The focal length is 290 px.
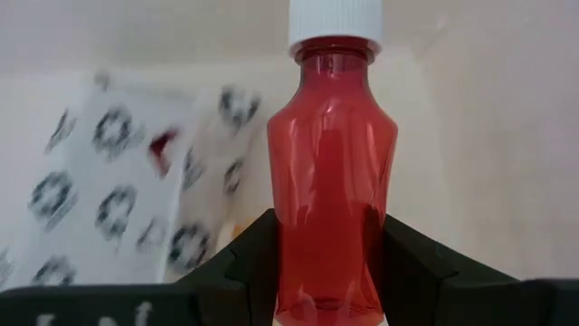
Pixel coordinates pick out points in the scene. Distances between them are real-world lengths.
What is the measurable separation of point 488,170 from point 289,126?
0.17 m

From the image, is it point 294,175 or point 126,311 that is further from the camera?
point 294,175

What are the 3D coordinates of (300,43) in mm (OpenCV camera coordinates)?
(3, -36, 85)

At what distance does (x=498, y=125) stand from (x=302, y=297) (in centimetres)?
19.4

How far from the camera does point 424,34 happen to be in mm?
217

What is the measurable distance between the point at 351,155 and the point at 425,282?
36mm

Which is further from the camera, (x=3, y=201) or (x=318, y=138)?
(x=3, y=201)

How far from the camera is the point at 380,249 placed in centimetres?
8.6

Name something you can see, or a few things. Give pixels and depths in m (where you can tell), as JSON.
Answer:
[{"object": "white cap", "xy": [336, 21], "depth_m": 0.081}, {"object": "red white-capped bottle", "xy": [331, 172], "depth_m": 0.081}, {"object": "white dark-dotted packet", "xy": [118, 208]}]

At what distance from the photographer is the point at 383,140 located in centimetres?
8.5

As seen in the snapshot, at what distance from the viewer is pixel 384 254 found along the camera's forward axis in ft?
0.28

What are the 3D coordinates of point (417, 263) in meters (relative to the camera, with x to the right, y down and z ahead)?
(0.029, 0.022, 0.067)

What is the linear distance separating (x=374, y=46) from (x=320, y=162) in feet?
0.12

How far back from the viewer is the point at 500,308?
0.144ft

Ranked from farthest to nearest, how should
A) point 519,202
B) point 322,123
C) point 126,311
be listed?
1. point 519,202
2. point 322,123
3. point 126,311

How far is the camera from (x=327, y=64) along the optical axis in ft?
0.28

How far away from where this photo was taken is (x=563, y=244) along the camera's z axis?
0.605ft

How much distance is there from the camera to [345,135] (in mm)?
81
